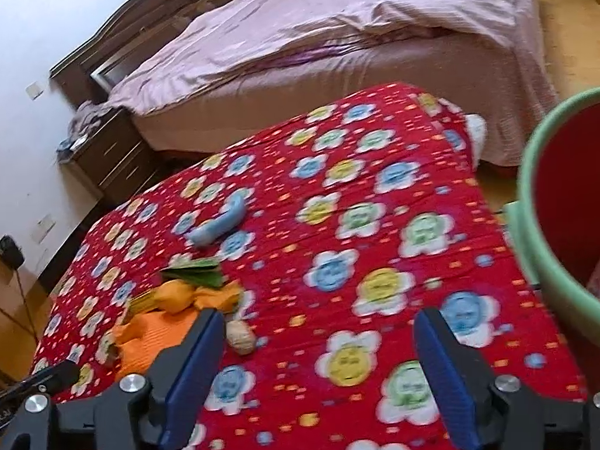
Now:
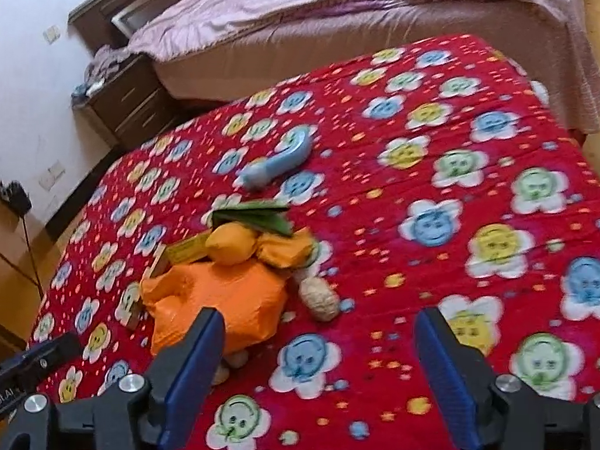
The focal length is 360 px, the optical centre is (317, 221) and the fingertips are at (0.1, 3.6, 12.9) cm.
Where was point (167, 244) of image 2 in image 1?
[133, 296]
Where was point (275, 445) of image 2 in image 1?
out of view
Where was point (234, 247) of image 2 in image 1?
[174, 300]
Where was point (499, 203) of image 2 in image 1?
[389, 249]
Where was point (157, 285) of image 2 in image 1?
[125, 330]
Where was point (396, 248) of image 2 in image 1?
[301, 294]
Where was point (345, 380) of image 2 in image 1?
[257, 400]
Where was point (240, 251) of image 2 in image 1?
[178, 303]
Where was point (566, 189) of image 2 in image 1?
[451, 230]
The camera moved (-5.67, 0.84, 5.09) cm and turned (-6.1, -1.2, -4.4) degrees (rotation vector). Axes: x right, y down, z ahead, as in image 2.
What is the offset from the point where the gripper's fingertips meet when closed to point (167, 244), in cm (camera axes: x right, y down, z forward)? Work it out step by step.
In image 1: (133, 296)
Lens distortion: too large to triangulate
Estimated depth: about 30.5 cm
Right of the camera: about -13.6 cm
Down from the camera: about 2.1 cm
From the fingertips = (right, down, depth) - fingertips = (-13.6, 2.1, 30.5) - (0.1, 3.6, 12.9) = (-13.7, -1.5, 17.6) cm
Would closing now pinch that exact spot? no
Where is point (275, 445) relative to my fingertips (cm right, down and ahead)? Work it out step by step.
In image 1: out of view, so can't triangulate
Estimated depth: about 15.9 cm
Right of the camera: about -2.2 cm
Down from the camera: about 11.6 cm
From the fingertips = (right, down, depth) - fingertips = (-2.2, 11.6, 15.9) - (0.1, 3.6, 12.9) = (-2.3, 8.0, 3.0) cm
Would closing now pinch that exact spot? no
